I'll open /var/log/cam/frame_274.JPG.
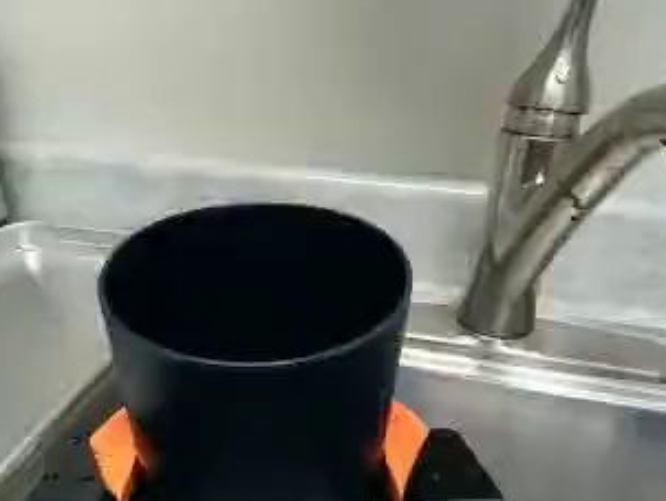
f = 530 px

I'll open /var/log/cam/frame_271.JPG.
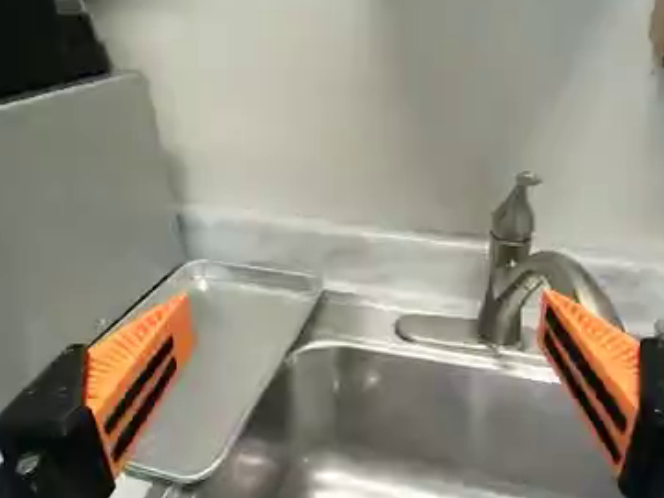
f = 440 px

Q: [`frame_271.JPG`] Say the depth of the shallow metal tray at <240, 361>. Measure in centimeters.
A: About 57.3 cm.
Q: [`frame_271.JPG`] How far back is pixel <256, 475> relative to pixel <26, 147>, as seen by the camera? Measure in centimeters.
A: Around 8.4 cm, I think.
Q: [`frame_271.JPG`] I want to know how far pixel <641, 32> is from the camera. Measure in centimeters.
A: Maybe 43.6 cm.
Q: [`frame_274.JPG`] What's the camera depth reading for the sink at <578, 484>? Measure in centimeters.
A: Close to 39.4 cm.
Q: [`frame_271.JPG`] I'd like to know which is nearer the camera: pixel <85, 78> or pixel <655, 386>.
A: Pixel <655, 386> is the nearer one.
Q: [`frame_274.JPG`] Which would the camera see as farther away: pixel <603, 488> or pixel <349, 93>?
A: The farther one is pixel <349, 93>.
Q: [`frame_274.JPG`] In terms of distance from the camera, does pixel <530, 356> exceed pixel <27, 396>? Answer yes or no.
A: Yes.
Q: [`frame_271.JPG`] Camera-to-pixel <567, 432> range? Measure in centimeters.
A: About 53.5 cm from the camera.
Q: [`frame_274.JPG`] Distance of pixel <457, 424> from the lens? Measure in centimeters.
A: Approximately 40.2 cm.
